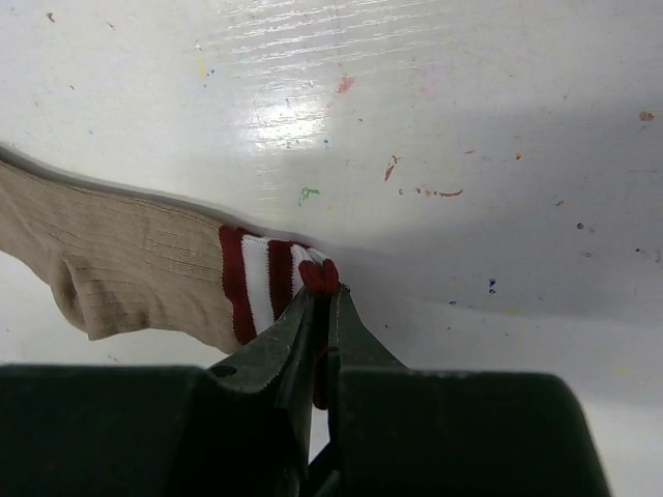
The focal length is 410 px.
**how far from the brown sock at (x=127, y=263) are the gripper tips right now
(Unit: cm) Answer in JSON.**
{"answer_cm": 10.8}

